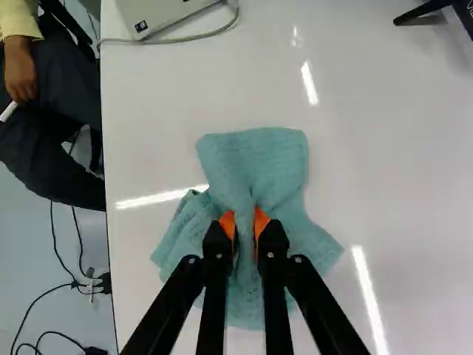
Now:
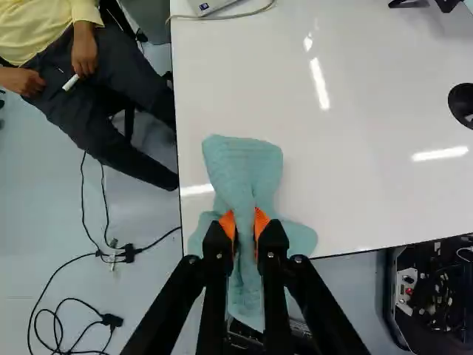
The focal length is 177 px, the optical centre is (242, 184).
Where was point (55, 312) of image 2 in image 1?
[35, 346]
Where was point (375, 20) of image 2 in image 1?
[376, 44]
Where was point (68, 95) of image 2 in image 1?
[7, 127]
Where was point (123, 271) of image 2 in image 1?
[101, 302]
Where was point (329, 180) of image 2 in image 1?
hidden
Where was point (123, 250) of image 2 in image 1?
[101, 280]
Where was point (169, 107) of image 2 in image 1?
hidden
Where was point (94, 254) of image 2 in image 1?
[70, 284]
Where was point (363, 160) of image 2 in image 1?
[362, 267]
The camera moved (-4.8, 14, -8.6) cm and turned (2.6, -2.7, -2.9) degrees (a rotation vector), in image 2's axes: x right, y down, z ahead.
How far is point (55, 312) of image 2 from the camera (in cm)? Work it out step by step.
In image 1: (35, 346)
Lens distortion: too large to triangulate
Depth ~ 107.2 cm
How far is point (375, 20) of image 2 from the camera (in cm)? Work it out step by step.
In image 1: (376, 44)
Lens distortion: too large to triangulate
Depth ~ 32.3 cm
